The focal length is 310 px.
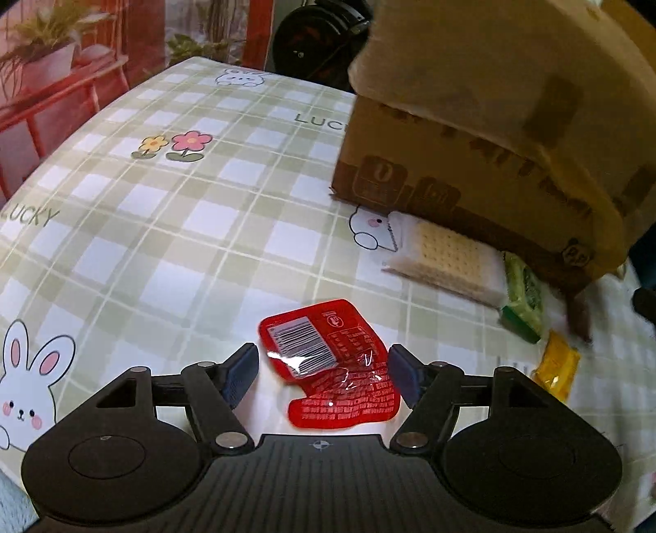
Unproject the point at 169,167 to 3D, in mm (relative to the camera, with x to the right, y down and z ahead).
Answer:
(-146, -104, 254)

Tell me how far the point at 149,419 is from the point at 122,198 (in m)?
0.24

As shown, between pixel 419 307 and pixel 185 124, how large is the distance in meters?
0.31

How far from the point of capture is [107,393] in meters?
0.07

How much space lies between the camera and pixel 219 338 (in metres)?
0.18

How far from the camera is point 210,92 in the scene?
0.34 meters

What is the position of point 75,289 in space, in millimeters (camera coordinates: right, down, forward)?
(-183, 8, 173)

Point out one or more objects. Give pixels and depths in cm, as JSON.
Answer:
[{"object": "red packet", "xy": [332, 361], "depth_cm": 17.5}]

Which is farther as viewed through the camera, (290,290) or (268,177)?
(268,177)

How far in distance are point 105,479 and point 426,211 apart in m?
0.26

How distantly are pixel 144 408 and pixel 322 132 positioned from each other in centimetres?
32.3

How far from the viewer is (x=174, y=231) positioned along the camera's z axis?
21.9 centimetres

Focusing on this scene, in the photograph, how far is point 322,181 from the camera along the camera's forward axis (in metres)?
0.27

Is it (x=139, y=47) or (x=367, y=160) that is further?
(x=139, y=47)

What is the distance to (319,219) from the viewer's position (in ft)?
0.83

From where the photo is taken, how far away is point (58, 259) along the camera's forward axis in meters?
0.18

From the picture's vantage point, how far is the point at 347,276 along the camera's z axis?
22.9 centimetres
